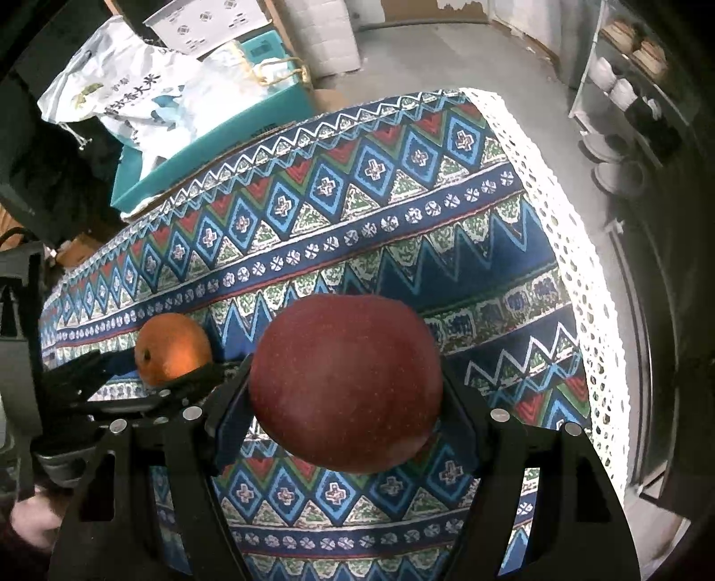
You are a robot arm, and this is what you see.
sensor-to-point at column 480, row 98 distance (centimetres): 16.3
the point at column 491, row 397 camera depth (centimetres): 12.9
the point at column 187, row 170 distance from the red apple at column 346, row 380 (centimetres): 38.5
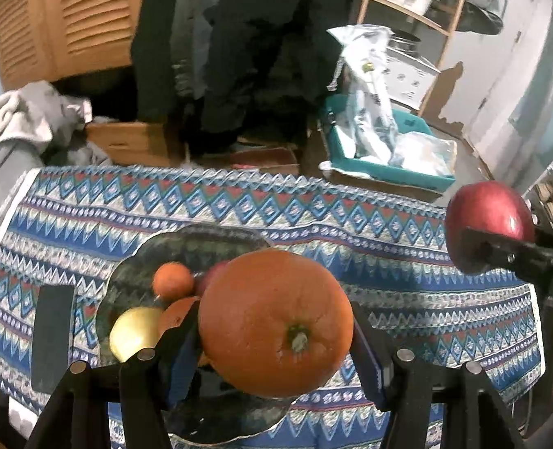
sensor-to-point at column 305, row 97 distance (centimetres): 53.5
the tablecloth at column 357, row 229 camera depth (centimetres): 35.7
the bowl at column 142, row 262 distance from the teal bin at column 390, row 168 (centimetres): 49.8
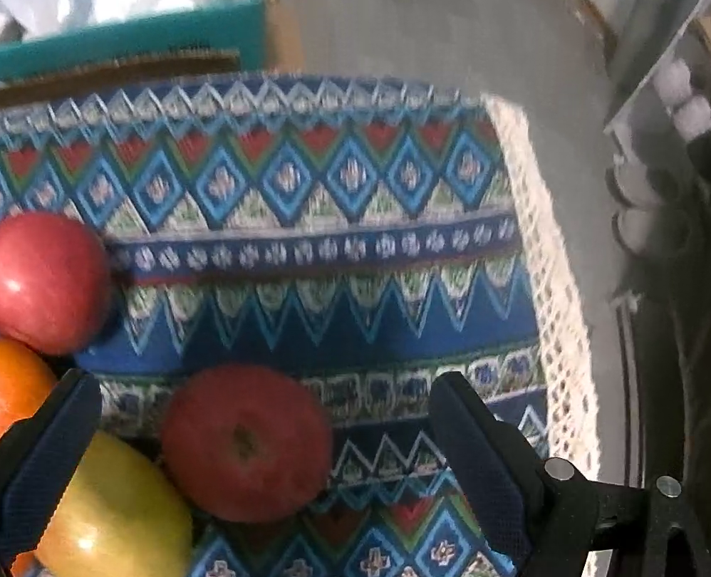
sensor-to-pinkish-red apple at column 40, row 281 distance (centimetres): 13.9
the dark red apple at column 247, row 443 camera depth (centimetres): 14.7
the point at column 16, row 59 distance from the pinkish-red apple at column 40, row 281 (centimetres): 29.2
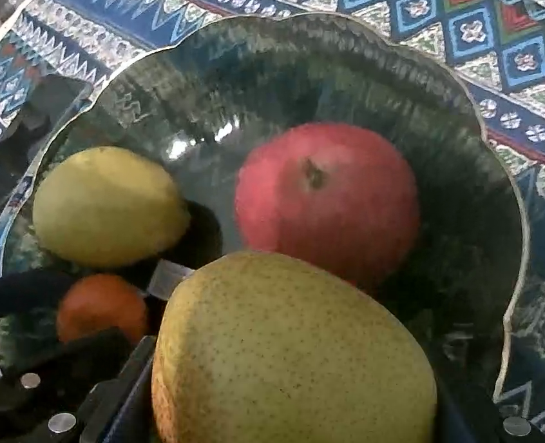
sensor-to-speckled pear at column 291, row 399 distance (centimetres): 7.5
the point at column 538, row 218 camera depth (centimetres): 13.6
the point at column 354, row 8 distance from the speckled pear at column 291, row 399 (centimetres): 22.1
